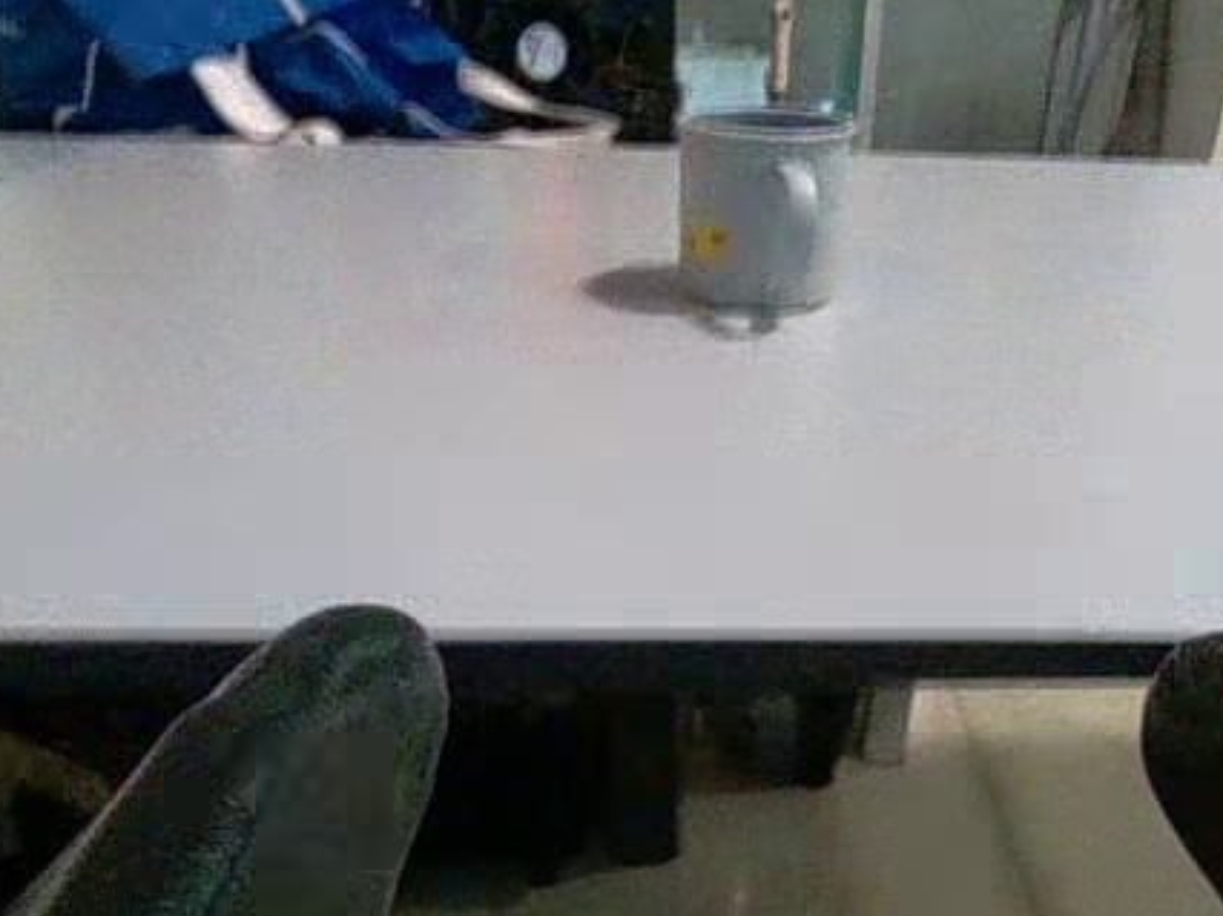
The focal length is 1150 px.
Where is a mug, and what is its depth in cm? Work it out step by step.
Pixel: (762, 170)
Endpoints: (681, 209), (842, 209)
Apparent size = 842 − 681 = 161 px
Physical size ≈ 7.2 cm
Depth = focal length × physical size ÷ apparent size = 1150 × 7.2 ÷ 161 = 51.4 cm
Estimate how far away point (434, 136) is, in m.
1.010
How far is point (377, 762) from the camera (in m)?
0.085
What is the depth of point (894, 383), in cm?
45.2
